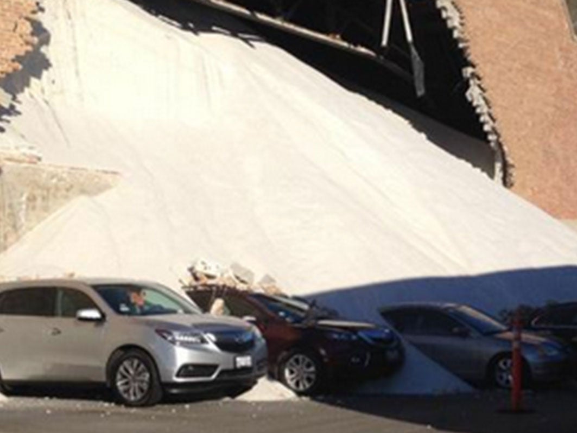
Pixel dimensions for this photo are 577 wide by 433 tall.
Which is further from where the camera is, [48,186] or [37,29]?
[37,29]

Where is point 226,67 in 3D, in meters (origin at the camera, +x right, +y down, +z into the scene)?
(-1.33, -3.19, 30.05)

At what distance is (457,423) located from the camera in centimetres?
1509

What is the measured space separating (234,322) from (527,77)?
2134 centimetres

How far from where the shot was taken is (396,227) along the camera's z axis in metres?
27.0

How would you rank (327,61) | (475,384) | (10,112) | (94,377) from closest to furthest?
(94,377) → (475,384) → (10,112) → (327,61)

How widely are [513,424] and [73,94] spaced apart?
1450 centimetres

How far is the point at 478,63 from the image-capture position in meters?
35.2

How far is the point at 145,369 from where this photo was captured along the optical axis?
54.4 ft

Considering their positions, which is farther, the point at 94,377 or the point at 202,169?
the point at 202,169

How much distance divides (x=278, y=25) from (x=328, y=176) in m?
7.05

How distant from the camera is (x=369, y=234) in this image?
2546 centimetres

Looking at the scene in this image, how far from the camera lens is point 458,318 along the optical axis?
20.7 metres

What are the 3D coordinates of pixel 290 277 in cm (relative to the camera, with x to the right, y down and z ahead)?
(3, 99, 2317)

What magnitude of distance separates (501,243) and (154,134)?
7.39m

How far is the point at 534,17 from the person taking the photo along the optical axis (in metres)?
37.6

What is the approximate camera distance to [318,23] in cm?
3614

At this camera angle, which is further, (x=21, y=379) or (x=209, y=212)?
(x=209, y=212)

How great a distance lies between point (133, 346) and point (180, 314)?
1022 millimetres

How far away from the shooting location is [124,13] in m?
29.2

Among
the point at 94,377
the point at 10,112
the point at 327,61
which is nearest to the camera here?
the point at 94,377

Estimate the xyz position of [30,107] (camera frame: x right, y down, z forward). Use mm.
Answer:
(-4670, -1977, 25458)

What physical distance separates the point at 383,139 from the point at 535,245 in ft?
14.0
